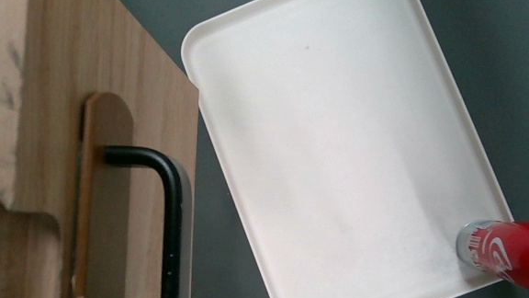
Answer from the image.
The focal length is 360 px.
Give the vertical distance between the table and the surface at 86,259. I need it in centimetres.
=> 28.2 centimetres
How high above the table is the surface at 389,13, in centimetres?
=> 0.0 centimetres
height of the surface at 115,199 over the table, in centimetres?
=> 26.4 centimetres
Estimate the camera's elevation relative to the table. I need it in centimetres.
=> 39.9 centimetres
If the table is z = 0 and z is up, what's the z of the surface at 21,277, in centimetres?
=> 29.2 centimetres
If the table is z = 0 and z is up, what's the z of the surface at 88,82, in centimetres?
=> 27.6 centimetres
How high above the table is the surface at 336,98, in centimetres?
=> 0.0 centimetres
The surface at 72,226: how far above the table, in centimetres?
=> 28.4 centimetres
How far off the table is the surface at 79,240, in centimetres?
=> 28.3 centimetres
